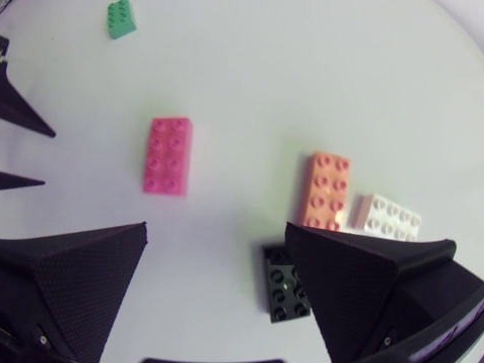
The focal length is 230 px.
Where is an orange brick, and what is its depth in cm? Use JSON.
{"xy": [327, 182], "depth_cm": 15.6}
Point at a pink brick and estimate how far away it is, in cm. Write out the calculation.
Pixel: (170, 134)
Edges: (164, 194), (171, 118)
Size in the image = sqrt((171 - 164)**2 + (194 - 118)**2) = 76 px
True size ~ 6.0 cm
Distance from the camera = focal length * true size / size in the image = 230 * 6.0 / 76 = 18.2 cm
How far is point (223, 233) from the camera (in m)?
0.177
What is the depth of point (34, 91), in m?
0.234
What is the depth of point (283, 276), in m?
0.147
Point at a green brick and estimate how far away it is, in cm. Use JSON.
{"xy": [121, 24], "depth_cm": 21.3}
